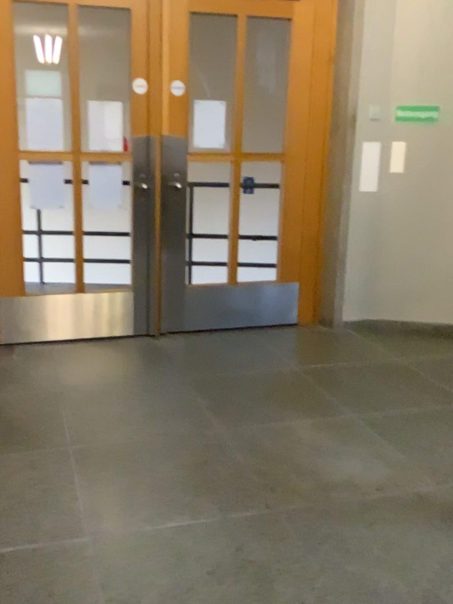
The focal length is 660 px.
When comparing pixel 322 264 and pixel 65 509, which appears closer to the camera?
pixel 65 509

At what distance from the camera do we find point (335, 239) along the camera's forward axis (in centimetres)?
455

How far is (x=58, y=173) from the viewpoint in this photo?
4.07 meters

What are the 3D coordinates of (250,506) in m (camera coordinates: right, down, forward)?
(0.09, 0.76, 2.52)

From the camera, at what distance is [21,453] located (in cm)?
284

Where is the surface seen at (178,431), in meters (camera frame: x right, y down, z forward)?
(-0.22, 0.60, 3.11)

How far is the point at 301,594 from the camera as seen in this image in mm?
2061

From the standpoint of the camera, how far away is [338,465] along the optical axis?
9.33 feet

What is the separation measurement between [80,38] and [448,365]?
2973 millimetres

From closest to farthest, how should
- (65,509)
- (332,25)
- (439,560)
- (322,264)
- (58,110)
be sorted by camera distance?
1. (439,560)
2. (65,509)
3. (58,110)
4. (332,25)
5. (322,264)

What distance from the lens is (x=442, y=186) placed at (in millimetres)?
4536

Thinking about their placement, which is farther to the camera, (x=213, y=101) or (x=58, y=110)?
(x=213, y=101)

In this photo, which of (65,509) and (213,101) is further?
(213,101)

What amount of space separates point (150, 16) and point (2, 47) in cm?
91

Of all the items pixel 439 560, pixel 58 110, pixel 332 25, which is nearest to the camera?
pixel 439 560

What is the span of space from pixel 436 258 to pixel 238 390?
1.89 m

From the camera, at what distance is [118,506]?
2472 mm

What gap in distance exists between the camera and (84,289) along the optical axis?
4.30m

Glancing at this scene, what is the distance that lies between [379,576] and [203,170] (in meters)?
2.86

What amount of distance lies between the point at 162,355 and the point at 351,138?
188cm

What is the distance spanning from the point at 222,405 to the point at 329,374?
787 mm

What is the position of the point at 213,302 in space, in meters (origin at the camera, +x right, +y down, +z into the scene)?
(-0.09, 0.00, 4.59)

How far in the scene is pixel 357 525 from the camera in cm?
242
